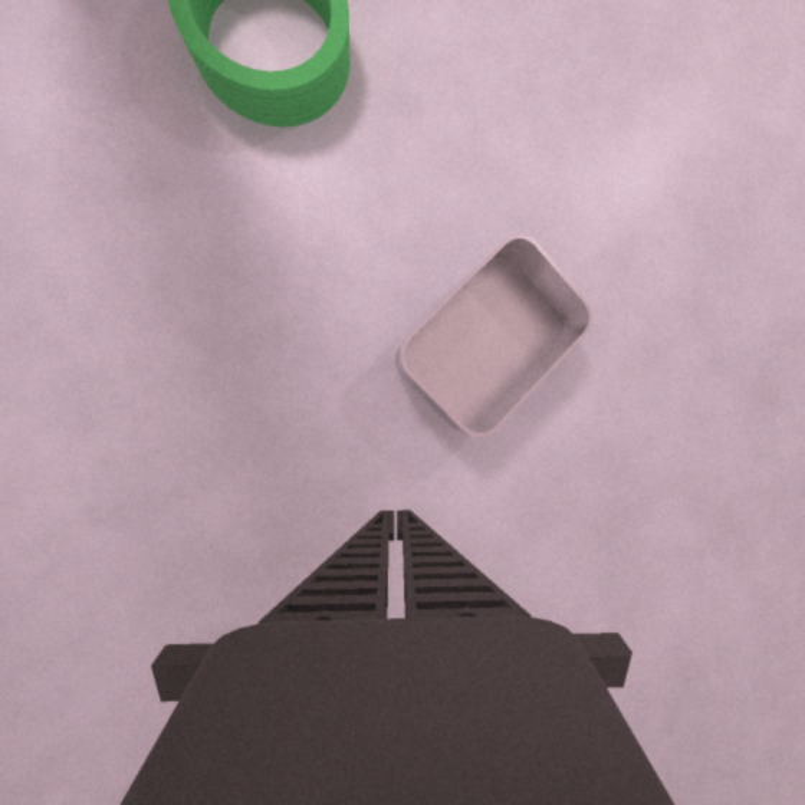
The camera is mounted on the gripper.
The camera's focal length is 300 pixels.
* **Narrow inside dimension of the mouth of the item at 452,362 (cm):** 7 cm
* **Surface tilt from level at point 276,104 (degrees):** 90 deg
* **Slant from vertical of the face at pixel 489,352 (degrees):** 90 deg
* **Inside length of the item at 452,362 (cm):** 11 cm
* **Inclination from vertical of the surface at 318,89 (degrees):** 0 deg
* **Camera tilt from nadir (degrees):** 8 deg
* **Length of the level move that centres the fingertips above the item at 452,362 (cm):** 12 cm
